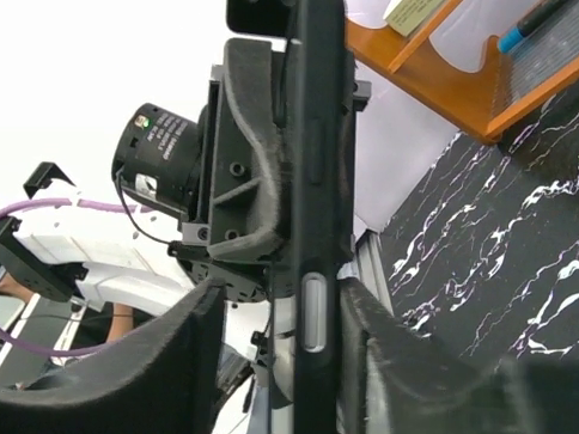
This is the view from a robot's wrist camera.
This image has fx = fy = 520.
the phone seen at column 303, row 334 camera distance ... 12.6 centimetres.
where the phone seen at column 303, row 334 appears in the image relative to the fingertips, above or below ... Below.
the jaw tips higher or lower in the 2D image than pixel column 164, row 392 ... Higher.
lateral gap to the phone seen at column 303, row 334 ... 0.7 centimetres right.
